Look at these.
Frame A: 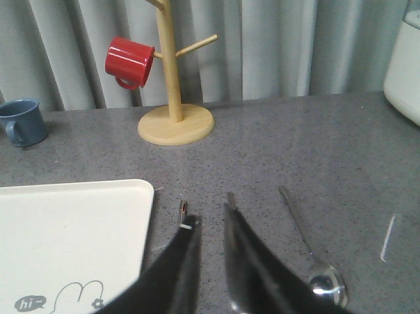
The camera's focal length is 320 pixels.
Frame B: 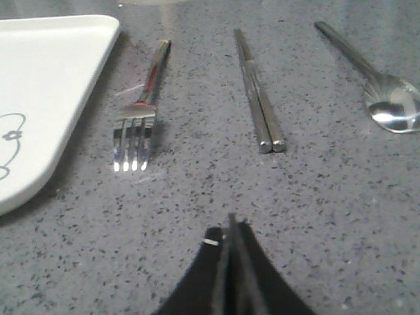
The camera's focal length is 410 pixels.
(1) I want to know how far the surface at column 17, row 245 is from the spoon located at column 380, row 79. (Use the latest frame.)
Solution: 24.3 centimeters
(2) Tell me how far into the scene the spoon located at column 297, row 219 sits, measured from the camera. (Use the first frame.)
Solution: 41.2 centimeters
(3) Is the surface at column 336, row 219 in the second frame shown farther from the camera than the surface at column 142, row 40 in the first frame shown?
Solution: No
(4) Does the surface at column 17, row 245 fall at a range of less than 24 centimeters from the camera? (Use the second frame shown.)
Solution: Yes
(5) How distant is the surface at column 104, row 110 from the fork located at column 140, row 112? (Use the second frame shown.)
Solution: 4.5 centimeters
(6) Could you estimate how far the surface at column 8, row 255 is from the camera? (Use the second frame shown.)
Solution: 18.3 centimeters
